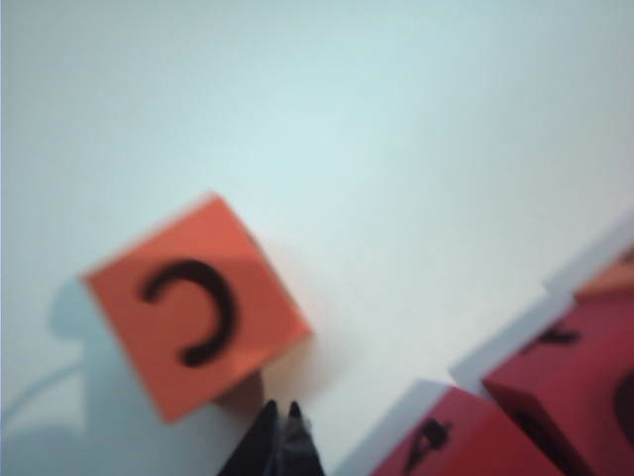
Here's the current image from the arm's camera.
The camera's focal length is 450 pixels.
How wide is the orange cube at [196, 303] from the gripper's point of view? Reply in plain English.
The physical width of the orange cube at [196, 303] comes out to 5 centimeters.
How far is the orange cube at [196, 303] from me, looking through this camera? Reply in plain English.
The orange cube at [196, 303] has a depth from the camera of 13 centimeters.
